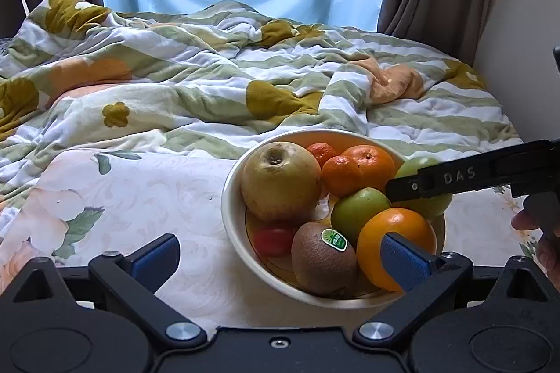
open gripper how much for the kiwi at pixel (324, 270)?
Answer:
~4.6cm
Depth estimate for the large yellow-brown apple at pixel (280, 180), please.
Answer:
~25.7cm
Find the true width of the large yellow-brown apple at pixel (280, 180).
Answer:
~6.5cm
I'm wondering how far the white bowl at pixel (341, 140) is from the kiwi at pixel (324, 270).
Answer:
~16.7cm
